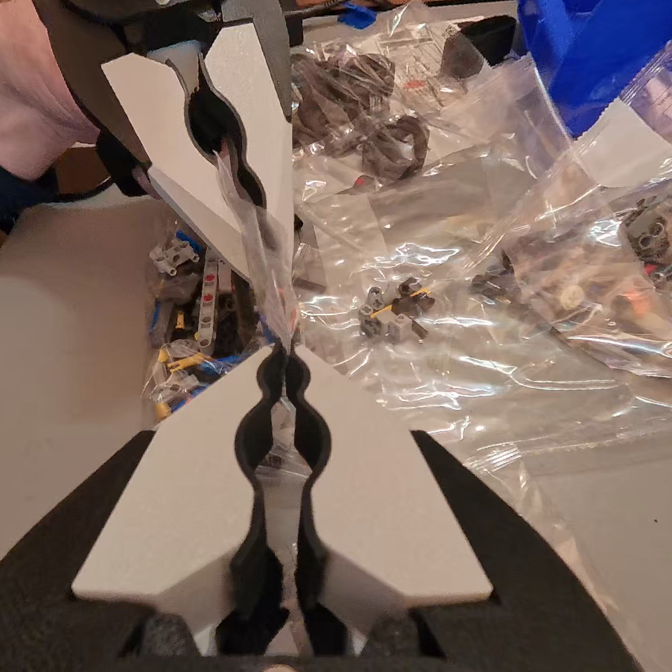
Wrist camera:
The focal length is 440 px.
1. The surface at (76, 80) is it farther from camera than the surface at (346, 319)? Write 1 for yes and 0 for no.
0
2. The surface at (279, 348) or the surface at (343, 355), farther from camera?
I'd go with the surface at (343, 355).
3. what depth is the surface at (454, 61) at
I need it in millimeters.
Around 382 millimetres.
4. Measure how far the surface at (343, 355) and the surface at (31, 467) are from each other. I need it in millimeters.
Approximately 168 millimetres.
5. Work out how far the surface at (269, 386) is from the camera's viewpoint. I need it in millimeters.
Close to 116 millimetres.
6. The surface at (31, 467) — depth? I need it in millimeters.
About 198 millimetres.
